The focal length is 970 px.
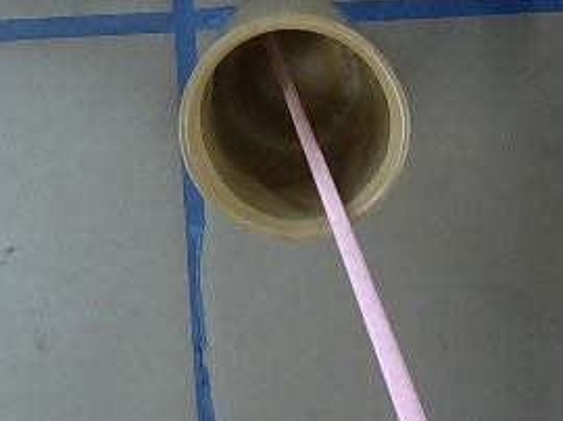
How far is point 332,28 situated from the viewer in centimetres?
33.6

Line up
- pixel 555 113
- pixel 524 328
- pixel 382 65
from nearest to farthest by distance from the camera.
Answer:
pixel 382 65, pixel 555 113, pixel 524 328

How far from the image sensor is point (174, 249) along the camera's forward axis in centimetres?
48.9

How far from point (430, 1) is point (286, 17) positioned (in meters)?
0.132

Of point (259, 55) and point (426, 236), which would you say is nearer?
point (259, 55)

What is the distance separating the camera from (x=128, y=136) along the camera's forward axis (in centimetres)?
47.3

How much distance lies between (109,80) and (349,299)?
162 millimetres

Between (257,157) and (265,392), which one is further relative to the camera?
(265,392)

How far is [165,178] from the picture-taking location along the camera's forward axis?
0.479m

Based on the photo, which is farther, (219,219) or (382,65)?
(219,219)

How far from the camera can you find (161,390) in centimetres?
50.9

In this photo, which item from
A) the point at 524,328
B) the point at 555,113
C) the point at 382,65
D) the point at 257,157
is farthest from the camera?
the point at 524,328

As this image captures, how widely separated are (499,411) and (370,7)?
0.723ft

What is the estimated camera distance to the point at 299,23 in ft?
1.121

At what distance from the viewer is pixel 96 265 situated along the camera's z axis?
0.491 m

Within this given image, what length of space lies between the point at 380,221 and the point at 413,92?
0.219 ft

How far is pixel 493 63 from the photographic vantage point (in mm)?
463

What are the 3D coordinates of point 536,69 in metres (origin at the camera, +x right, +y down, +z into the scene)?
(0.123, -0.068, 0.463)

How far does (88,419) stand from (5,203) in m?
0.122

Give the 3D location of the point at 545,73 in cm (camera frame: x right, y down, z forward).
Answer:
(12.7, -6.6, 46.4)

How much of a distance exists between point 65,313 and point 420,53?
0.723 feet

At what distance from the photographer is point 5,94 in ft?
1.533

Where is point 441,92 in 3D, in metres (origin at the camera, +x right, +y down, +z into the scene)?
(0.077, -0.057, 0.467)
